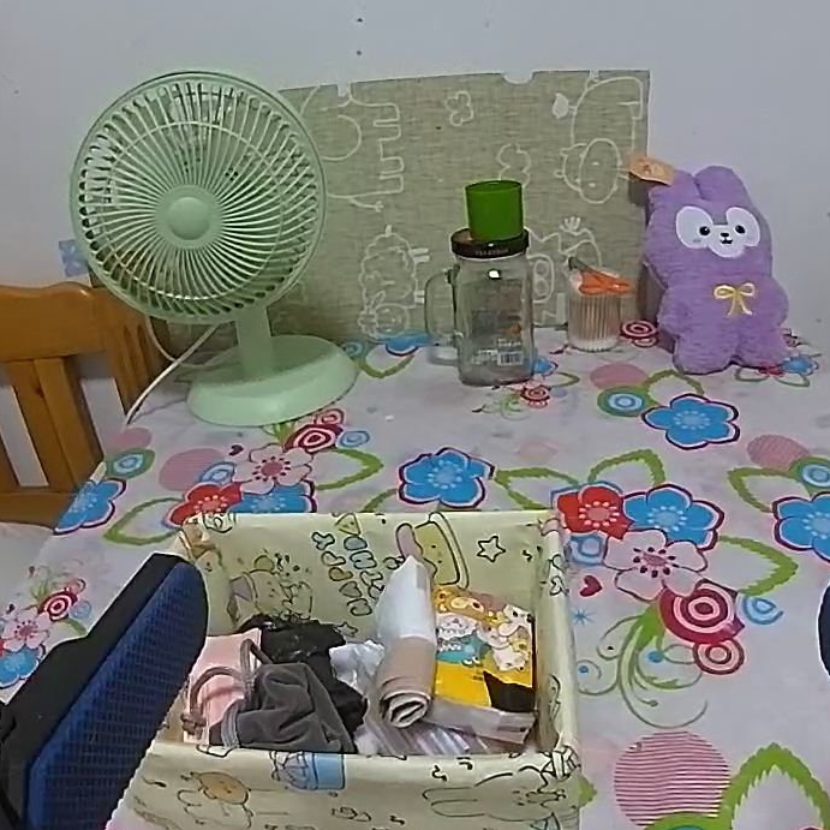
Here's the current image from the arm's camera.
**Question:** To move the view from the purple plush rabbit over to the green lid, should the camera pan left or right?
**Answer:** Left

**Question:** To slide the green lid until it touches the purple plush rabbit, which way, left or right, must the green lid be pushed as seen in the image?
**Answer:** Right

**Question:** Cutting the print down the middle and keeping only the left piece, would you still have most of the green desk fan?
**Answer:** Yes

